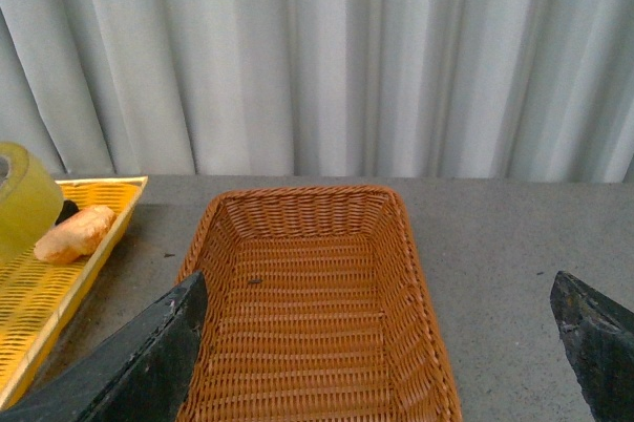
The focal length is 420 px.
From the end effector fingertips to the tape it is 373 mm.
